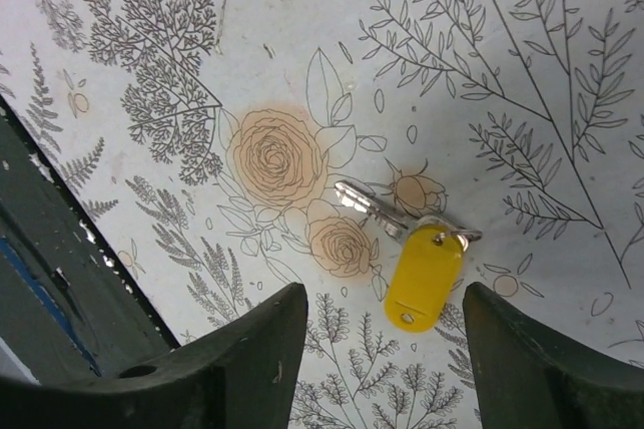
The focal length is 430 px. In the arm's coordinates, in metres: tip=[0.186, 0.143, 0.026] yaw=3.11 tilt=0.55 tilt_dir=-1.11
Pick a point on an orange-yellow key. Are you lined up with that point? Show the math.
Orange-yellow key: at (431, 258)
Spot straight below the gripper: (398, 267)
Gap right in the picture: about 0.013 m
Gap up in the picture: about 0.005 m
Picture right, in the arm's axes = (cos(yaw), sin(yaw)) = (cos(3.11), sin(3.11)) = (-1.000, 0.032)
Picture up, in the arm's axes = (-sin(yaw), cos(yaw)) = (-0.032, -1.000)
Move = gap right * picture right + gap up * picture up = 0.013 * (-1.000, 0.032) + 0.005 * (-0.032, -1.000) = (-0.013, -0.005) m
Goal = tip + move = (0.186, 0.143) + (-0.013, -0.005) = (0.173, 0.138) m
Length of the move = sqrt((-0.013)^2 + (-0.005)^2) = 0.014 m
Lined up (within 0.02 m)? 0.014 < 0.02, so yes
